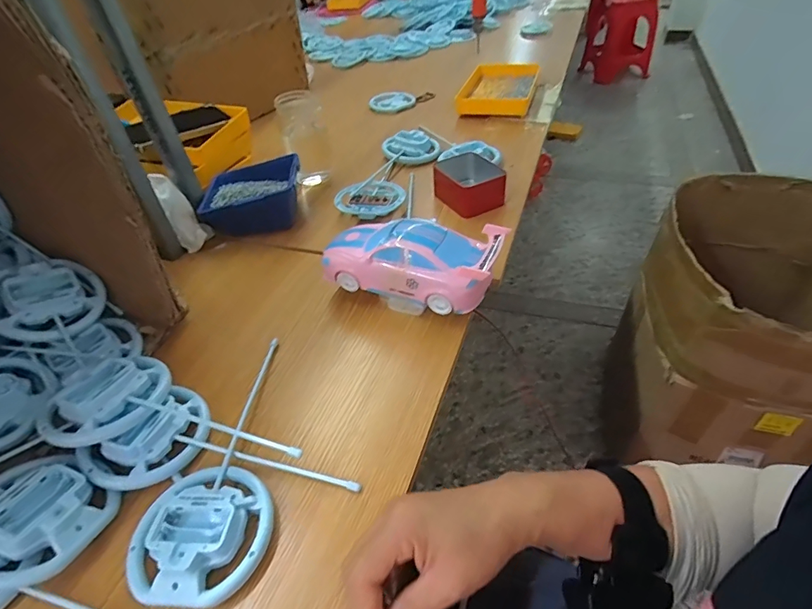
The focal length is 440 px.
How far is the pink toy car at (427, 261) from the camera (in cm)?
49.1
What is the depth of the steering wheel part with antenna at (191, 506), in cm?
38.4
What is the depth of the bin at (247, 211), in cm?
65.3
